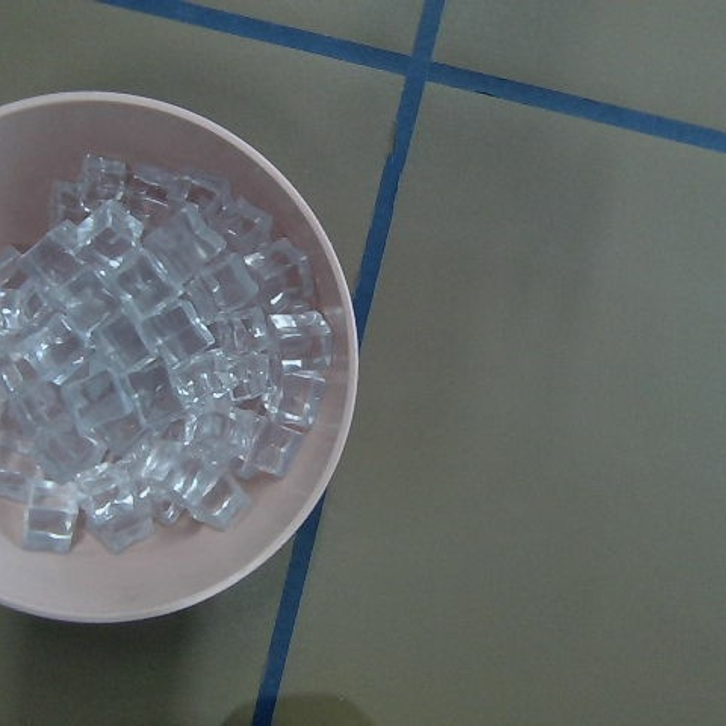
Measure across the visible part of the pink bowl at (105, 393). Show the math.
True size ≈ 20.0 cm
Edges: (105, 93), (105, 620)
Size in pixels = 620 − 93 = 527 px
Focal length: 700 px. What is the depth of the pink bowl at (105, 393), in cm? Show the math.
Distance from the camera = focal length × true size ÷ size in pixels = 700 × 20.0 ÷ 527 = 26.6 cm
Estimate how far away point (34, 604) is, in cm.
26.6
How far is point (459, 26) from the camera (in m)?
0.353
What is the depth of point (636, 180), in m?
0.356
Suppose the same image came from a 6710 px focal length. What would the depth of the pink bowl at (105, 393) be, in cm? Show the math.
Distance from the camera = focal length × true size ÷ size in pixels = 6710 × 20.0 ÷ 527 = 254.6 cm
